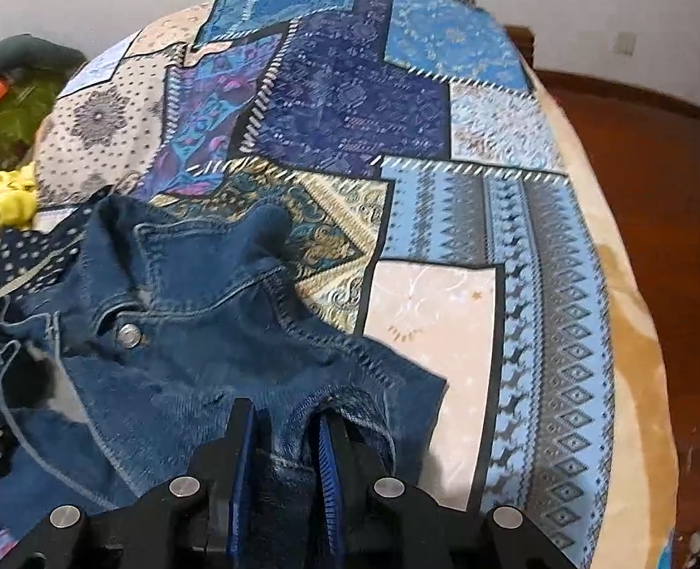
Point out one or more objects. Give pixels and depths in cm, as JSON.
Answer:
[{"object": "blue denim jacket", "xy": [195, 336], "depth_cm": 22.5}, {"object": "patchwork cover", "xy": [359, 103], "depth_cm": 38.1}]

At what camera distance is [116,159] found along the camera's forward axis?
44.8cm

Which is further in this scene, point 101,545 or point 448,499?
point 448,499

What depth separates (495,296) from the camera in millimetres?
243

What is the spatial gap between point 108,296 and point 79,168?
0.34 meters

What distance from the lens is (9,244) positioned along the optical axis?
0.37 m

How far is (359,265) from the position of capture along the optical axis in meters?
0.28

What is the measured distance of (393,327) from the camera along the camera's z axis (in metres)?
0.24

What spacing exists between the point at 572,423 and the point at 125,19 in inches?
65.53

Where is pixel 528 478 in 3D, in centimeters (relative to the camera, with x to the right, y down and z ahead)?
(10.1, 9.9, 17.5)

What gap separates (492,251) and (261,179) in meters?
0.20

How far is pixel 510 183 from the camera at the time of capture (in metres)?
0.32

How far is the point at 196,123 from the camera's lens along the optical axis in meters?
0.39

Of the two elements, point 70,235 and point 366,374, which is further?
point 70,235

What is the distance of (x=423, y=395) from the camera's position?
0.21m

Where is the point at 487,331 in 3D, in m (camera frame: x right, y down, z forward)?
(0.087, 0.027, 0.230)

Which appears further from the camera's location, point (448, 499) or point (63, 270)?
point (63, 270)

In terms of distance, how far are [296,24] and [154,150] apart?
251 mm
